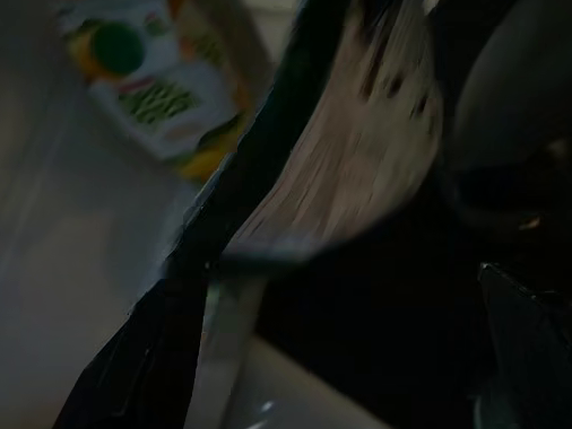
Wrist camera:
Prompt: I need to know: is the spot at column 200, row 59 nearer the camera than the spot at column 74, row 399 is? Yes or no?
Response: no

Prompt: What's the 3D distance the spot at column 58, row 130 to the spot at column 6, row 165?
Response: about 0.040 m

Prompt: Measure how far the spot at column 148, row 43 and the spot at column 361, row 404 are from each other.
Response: about 0.611 m

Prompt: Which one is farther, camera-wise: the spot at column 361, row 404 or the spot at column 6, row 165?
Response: the spot at column 361, row 404

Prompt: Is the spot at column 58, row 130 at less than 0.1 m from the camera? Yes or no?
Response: no

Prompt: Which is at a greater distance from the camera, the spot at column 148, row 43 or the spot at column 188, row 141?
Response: the spot at column 188, row 141

